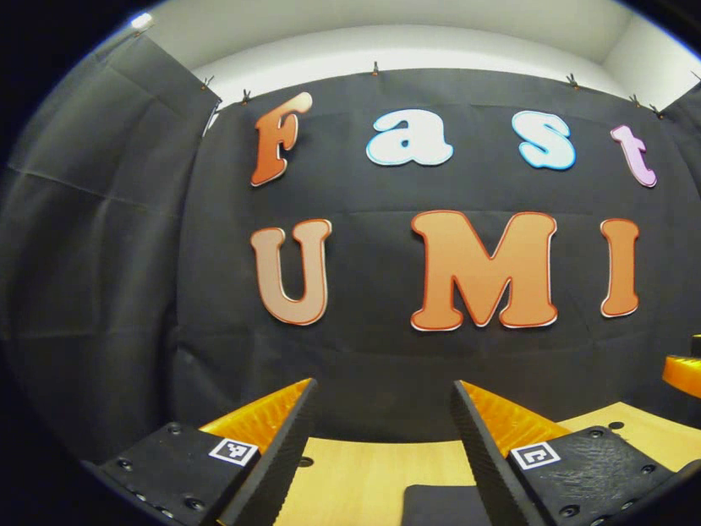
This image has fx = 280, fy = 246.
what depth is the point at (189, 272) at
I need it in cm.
66.4
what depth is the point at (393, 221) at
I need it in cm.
48.9
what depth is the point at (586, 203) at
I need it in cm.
40.7
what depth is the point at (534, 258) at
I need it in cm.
42.2
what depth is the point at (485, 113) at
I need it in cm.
47.0
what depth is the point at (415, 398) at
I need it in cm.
44.7
